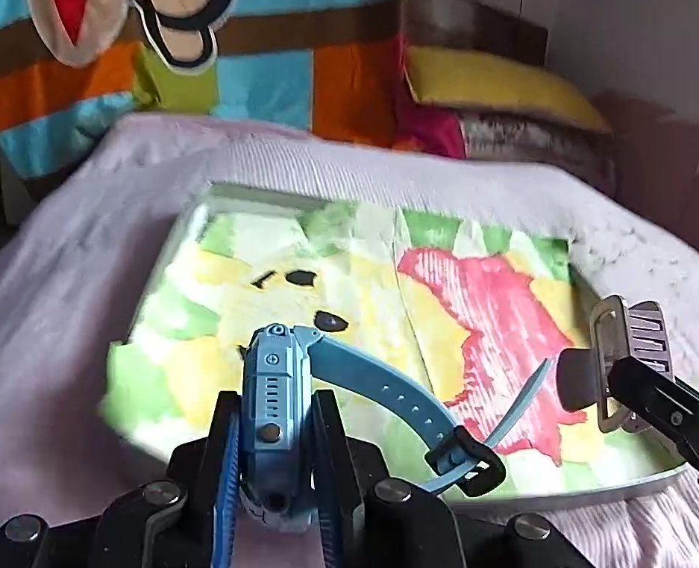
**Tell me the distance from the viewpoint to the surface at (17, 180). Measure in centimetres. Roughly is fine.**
Roughly 105 cm.

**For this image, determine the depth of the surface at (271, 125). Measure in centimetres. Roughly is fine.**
Approximately 115 cm.

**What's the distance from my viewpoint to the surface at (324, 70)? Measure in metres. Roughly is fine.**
The camera is 1.29 m from the surface at (324, 70).

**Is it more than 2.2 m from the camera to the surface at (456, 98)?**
No.

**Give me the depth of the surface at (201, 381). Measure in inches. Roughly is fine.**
Depth: 9 in.

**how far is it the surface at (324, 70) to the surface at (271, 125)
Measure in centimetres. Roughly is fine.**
Estimated: 30 cm.

